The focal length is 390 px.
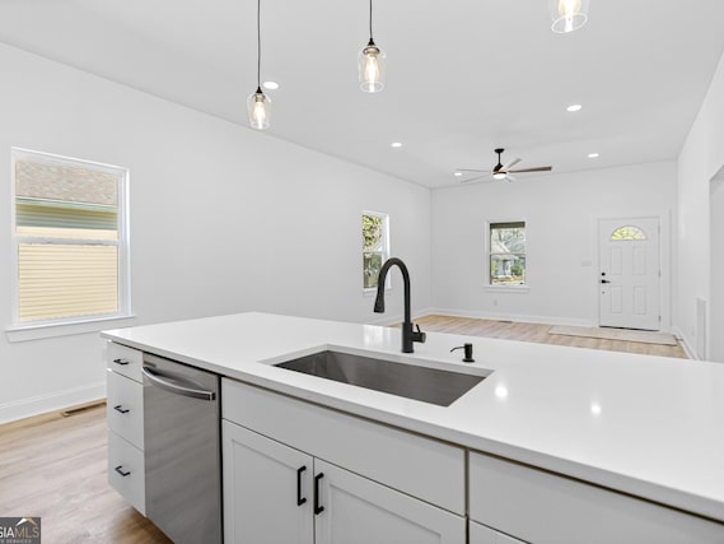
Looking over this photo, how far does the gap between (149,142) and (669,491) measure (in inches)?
176

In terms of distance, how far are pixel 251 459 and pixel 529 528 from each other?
2.85 feet

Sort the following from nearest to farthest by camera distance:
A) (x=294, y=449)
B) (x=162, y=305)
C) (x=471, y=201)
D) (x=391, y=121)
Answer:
1. (x=294, y=449)
2. (x=162, y=305)
3. (x=391, y=121)
4. (x=471, y=201)

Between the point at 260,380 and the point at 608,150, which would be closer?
the point at 260,380

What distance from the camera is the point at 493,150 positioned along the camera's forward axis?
587 centimetres

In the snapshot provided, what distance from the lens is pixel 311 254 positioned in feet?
18.9

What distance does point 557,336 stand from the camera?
628cm

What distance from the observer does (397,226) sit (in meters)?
7.75

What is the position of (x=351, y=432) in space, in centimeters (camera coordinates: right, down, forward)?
(-3, 41, 101)

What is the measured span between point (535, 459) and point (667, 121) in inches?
220

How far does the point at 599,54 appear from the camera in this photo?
3158 millimetres

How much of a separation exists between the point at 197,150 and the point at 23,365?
2.51 meters

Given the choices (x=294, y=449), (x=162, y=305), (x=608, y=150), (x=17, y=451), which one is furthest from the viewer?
(x=608, y=150)

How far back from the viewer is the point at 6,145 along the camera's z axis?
9.99 feet

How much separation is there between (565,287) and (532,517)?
746cm

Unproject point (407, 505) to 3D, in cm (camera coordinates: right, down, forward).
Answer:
(11, 54, 91)

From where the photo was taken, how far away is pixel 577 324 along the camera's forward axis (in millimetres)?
7229

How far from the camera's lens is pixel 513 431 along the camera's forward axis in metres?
0.81

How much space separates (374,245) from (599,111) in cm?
402

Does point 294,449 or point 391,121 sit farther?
point 391,121

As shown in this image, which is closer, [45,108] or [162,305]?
[45,108]

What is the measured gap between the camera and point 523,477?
76 centimetres

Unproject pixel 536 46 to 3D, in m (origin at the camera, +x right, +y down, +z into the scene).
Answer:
(1.37, -1.77, 3.08)
